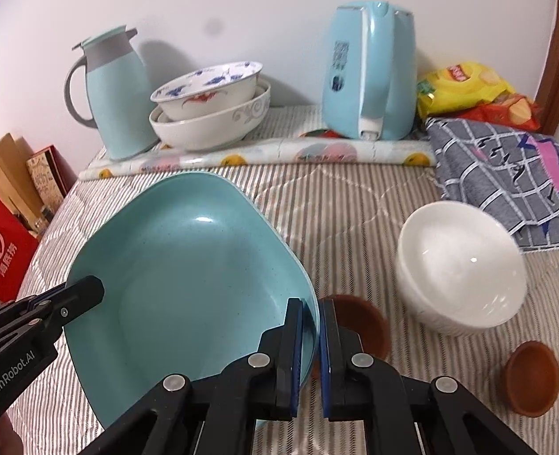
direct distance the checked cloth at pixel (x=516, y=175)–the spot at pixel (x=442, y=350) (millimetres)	248
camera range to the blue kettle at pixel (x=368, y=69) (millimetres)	240
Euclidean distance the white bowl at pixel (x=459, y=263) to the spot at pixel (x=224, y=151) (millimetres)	314
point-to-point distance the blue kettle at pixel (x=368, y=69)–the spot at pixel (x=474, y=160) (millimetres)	152
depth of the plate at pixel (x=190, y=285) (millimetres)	152
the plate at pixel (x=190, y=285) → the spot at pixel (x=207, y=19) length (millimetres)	456
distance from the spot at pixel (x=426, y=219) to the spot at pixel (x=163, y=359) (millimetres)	225
